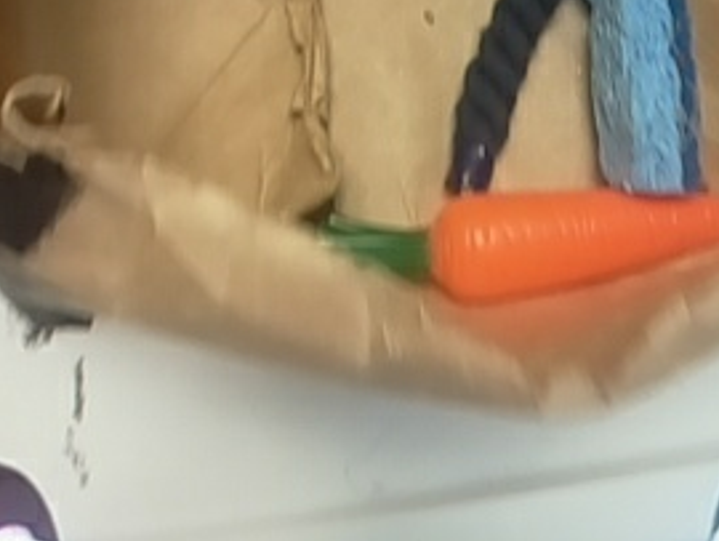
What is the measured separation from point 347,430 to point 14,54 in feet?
0.490

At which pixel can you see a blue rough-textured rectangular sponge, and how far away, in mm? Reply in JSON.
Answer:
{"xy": [640, 73], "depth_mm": 231}

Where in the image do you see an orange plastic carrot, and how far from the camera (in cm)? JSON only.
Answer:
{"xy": [587, 243], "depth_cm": 23.4}

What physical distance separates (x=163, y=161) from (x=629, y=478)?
16.6 cm

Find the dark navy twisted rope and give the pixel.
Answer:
(547, 3)

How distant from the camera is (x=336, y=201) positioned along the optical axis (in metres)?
0.259

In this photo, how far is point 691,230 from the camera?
0.763 feet

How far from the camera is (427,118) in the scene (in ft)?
0.853

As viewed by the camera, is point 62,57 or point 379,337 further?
point 62,57

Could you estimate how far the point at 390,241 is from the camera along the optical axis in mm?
246

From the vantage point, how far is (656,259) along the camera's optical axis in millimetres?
234

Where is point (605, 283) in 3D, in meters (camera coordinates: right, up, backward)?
(0.066, -0.004, -0.236)

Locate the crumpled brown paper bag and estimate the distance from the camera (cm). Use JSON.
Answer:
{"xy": [217, 267], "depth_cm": 13.8}

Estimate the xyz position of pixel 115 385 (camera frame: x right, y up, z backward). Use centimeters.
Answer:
(-7.2, -3.4, -26.2)

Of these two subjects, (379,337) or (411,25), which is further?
(411,25)

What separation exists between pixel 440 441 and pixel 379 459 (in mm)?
19

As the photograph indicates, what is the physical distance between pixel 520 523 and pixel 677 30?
0.147 m

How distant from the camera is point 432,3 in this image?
26.0cm

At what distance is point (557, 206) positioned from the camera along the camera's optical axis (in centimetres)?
23.7

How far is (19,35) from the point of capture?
10.15 inches

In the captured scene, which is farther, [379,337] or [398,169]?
[398,169]
